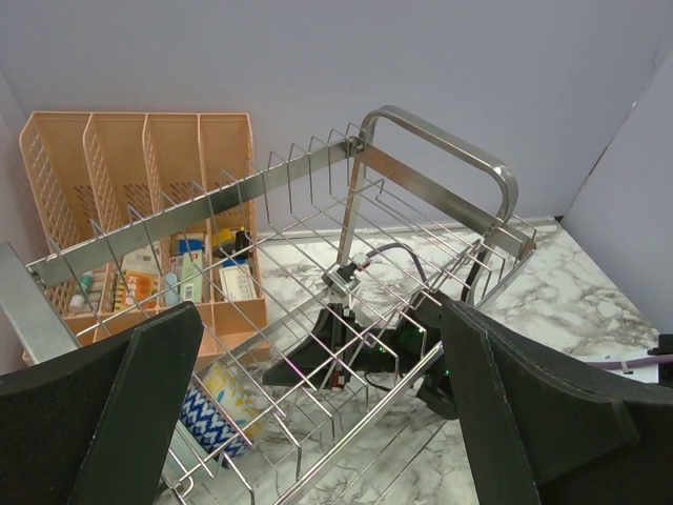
Tell me the distance from the viewpoint to pixel x=443, y=455. Give it in inches. Roughly is fine. Don't use digits. Answer: twenty-four inches
Give the depth of pixel x=530, y=56 relative to the camera. Give it in inches. Roughly is fine. Don't use digits. Answer: thirty inches
What is the depth value of pixel x=610, y=31 in inches? Roughly is fine. Don't use digits. Answer: thirty inches
